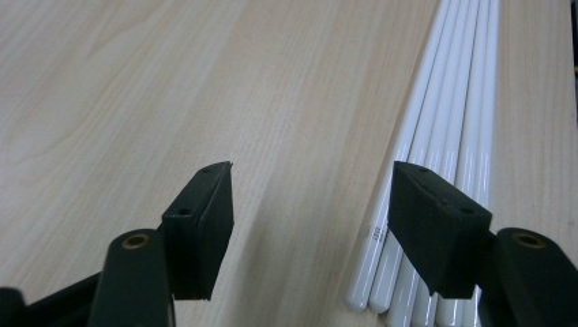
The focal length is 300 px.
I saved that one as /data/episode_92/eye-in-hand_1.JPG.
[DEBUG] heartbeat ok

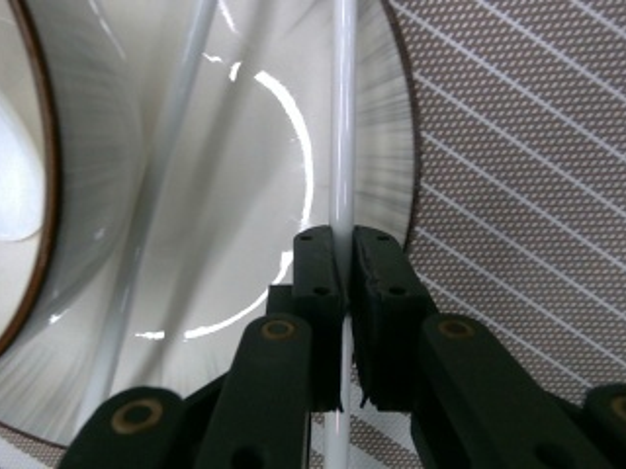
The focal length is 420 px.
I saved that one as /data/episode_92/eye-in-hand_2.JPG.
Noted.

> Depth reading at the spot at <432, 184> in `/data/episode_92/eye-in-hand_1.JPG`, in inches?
3.1 inches
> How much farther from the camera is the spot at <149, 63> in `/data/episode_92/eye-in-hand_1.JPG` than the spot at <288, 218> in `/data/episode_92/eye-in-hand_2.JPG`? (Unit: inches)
1.2 inches
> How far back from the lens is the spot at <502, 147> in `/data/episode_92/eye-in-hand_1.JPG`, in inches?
5.7 inches
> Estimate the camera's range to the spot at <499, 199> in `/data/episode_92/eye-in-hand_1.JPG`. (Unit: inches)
5.3 inches
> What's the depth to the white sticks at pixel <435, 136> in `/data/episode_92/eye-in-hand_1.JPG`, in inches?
5.7 inches
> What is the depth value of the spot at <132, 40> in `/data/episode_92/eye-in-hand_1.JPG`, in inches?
6.7 inches
